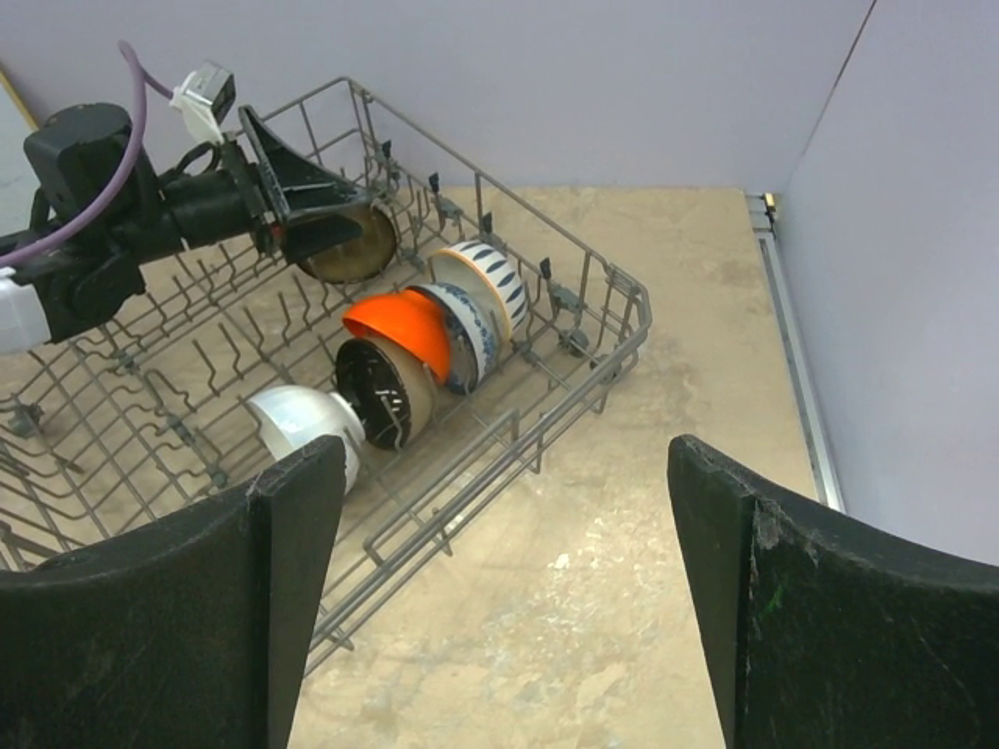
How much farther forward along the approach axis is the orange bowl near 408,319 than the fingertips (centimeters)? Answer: approximately 30.1 cm
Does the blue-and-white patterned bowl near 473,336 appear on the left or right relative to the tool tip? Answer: left
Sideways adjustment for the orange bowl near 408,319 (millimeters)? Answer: 88 mm to the left
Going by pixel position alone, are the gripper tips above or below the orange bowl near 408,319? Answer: below
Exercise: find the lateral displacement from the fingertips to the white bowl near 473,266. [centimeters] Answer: 3.1 cm to the left
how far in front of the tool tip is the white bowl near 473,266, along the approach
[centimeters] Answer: approximately 34.8 cm
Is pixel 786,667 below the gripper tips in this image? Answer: yes
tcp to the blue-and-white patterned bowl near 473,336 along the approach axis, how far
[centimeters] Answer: approximately 29.8 cm
